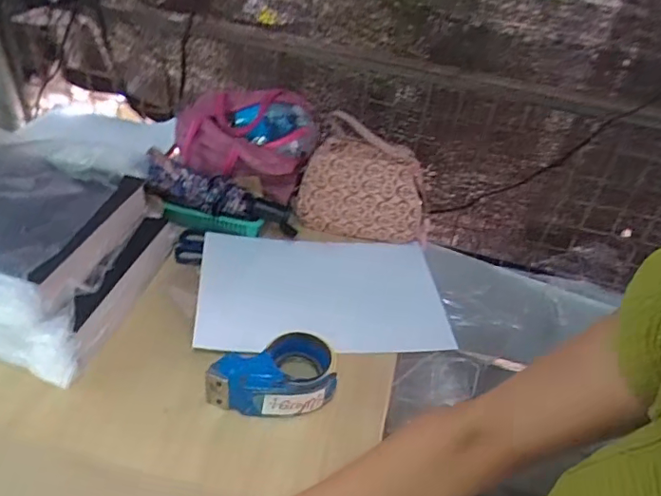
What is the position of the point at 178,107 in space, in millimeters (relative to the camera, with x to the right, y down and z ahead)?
(-335, -307, 1165)

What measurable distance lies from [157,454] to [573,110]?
35.46 inches

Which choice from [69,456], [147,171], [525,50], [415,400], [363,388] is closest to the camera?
[69,456]

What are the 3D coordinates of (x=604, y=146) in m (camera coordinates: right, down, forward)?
(0.516, -0.191, 1.001)

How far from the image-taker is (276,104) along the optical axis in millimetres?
980

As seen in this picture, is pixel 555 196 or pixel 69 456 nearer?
pixel 69 456

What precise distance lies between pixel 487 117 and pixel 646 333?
84.2 cm

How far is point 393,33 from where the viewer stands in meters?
1.109

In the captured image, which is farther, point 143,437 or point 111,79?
point 111,79

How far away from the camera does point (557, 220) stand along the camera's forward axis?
1.095 meters

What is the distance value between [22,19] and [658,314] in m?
1.209

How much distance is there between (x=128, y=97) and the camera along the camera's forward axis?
1165 millimetres

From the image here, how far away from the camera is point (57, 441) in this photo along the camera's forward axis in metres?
0.633

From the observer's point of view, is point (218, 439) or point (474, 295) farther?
point (474, 295)

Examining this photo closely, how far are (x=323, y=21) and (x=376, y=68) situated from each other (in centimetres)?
13.4

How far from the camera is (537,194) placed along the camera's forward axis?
107.2 centimetres

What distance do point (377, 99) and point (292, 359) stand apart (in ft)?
1.872

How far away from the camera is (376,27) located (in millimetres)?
1067

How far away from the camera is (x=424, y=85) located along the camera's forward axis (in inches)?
39.38

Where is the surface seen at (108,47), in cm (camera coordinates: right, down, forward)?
(-45.1, -40.6, 107.9)

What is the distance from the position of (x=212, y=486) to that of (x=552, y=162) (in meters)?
0.836

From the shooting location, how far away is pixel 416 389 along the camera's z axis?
1120 mm

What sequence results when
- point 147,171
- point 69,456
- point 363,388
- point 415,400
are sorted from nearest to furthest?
point 69,456
point 363,388
point 147,171
point 415,400
